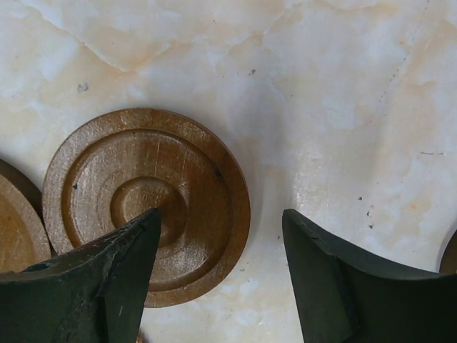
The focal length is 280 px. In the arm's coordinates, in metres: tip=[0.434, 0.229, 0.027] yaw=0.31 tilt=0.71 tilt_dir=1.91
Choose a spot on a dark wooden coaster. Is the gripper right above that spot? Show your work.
Dark wooden coaster: at (132, 161)
Spot straight below the gripper: (221, 211)
Error right in the image ≈ -0.046 m
Error up in the image ≈ 0.027 m
Image right, in the arm's axes = (cos(yaw), sin(yaw)) = (cos(0.31), sin(0.31)) = (0.952, 0.305)
Image up, in the arm's axes = (-sin(yaw), cos(yaw)) = (-0.305, 0.952)
Move = error right × image right + error up × image up = -0.046 × (0.952, 0.305) + 0.027 × (-0.305, 0.952) = (-0.052, 0.012) m
New position = tip + move = (0.434, 0.229) + (-0.052, 0.012) = (0.382, 0.241) m
Distance to move = √((-0.052)² + 0.012²) = 0.053 m
Lined up (within 0.02 m)? 0.053 ≥ 0.02, so no
